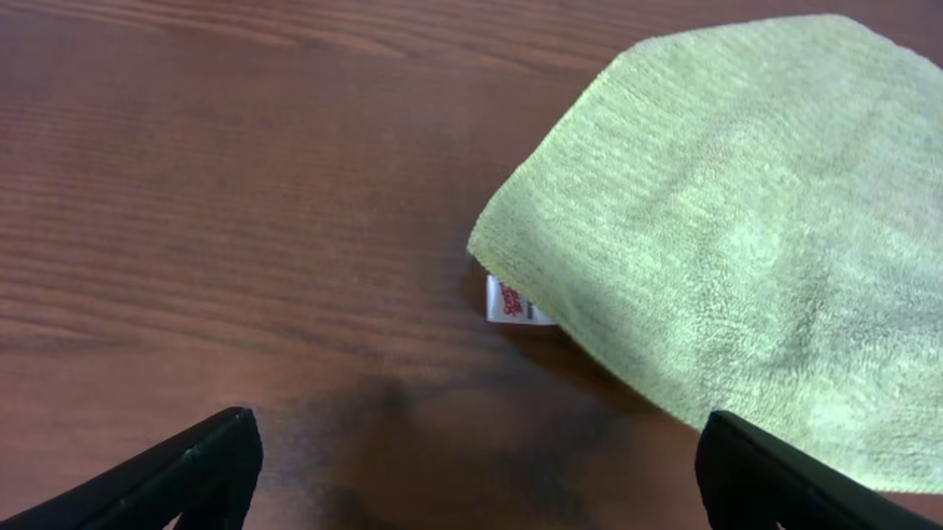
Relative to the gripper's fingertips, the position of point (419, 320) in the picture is higher.
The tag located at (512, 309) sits 10.9 centimeters from the gripper's fingertips.
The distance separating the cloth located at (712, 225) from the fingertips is 17.0 centimeters.
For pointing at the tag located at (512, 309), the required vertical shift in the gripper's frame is down.
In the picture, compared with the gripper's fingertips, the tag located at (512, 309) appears higher.
